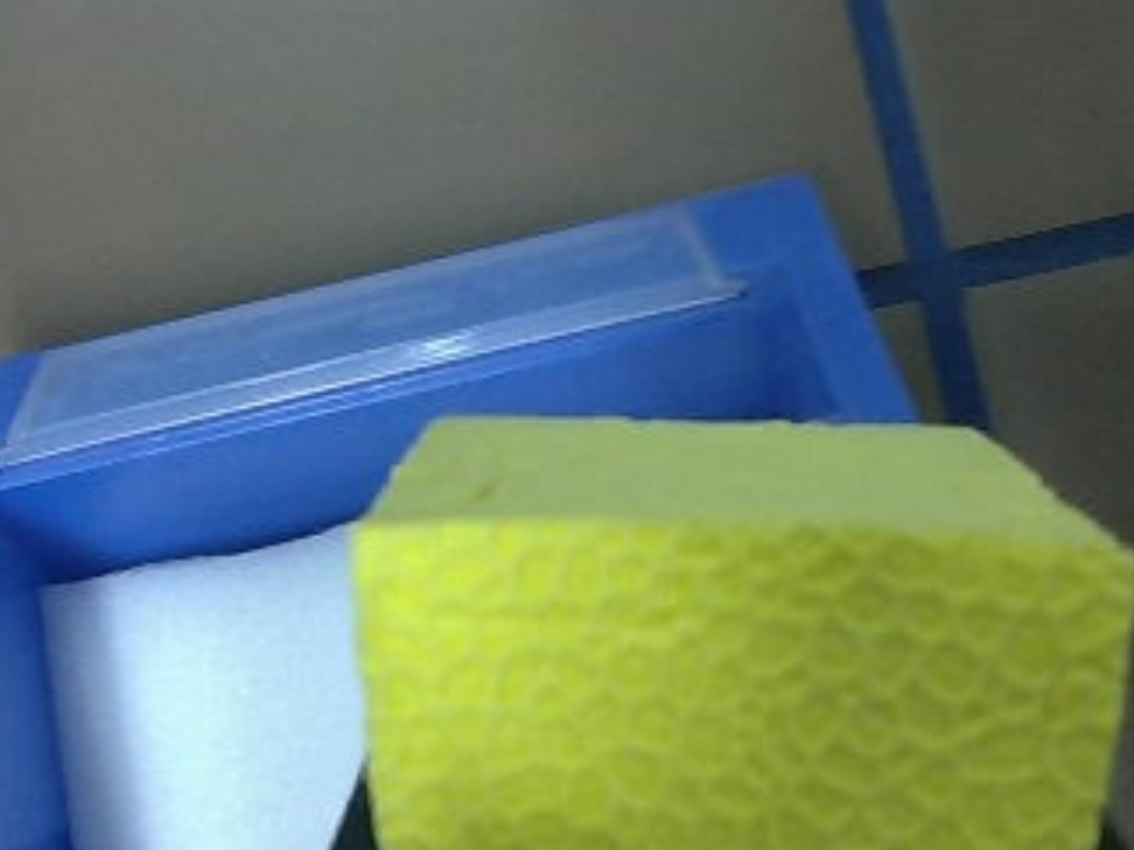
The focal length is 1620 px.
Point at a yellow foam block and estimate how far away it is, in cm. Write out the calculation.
Location: (743, 704)
Edges: (372, 750), (1111, 750)
Apparent span = 1111 - 372 = 739 px
Actual span: about 5.9 cm
Distance from the camera = focal length * actual span / apparent span = 1620 * 5.9 / 739 = 12.9 cm
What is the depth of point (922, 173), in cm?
40.4
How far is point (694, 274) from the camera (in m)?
0.335
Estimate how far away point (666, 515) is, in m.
0.129
